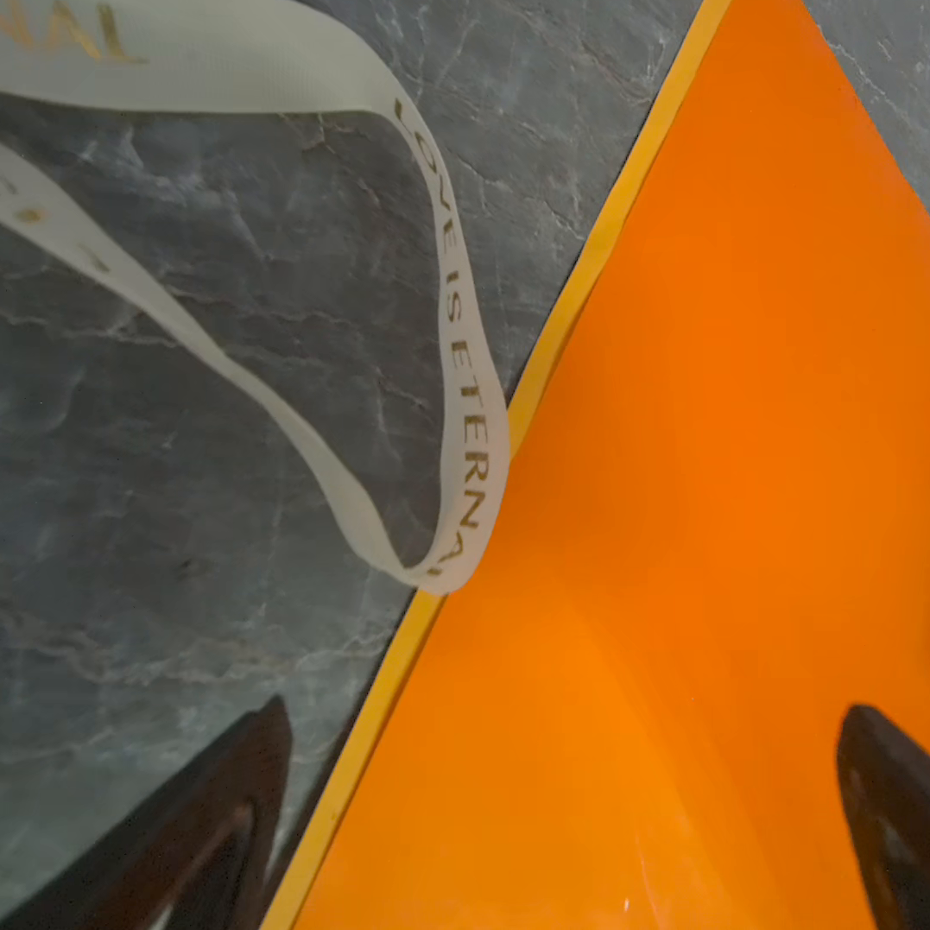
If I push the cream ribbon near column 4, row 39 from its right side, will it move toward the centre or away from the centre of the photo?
Away from the centre.
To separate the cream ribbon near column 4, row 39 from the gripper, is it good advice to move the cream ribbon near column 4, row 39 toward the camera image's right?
No.
